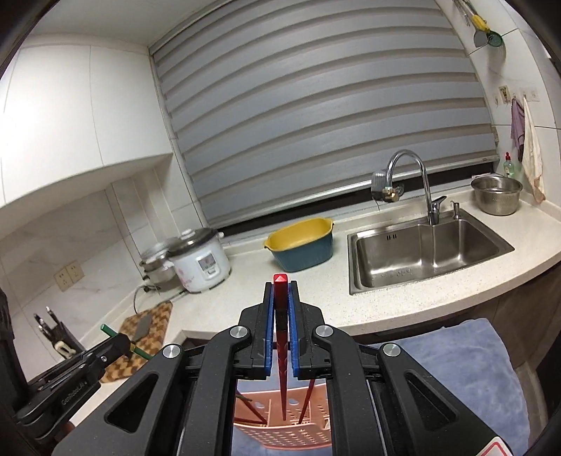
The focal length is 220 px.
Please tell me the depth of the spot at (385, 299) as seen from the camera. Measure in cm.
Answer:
Around 49.3 centimeters.
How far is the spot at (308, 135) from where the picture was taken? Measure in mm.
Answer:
The spot at (308, 135) sits about 904 millimeters away.
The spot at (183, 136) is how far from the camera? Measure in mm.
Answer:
1039 millimeters from the camera.
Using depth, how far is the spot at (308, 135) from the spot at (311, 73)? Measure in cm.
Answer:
I'd say 31.2 centimeters.
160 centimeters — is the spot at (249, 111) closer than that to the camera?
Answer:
yes
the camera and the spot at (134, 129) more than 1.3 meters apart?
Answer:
no
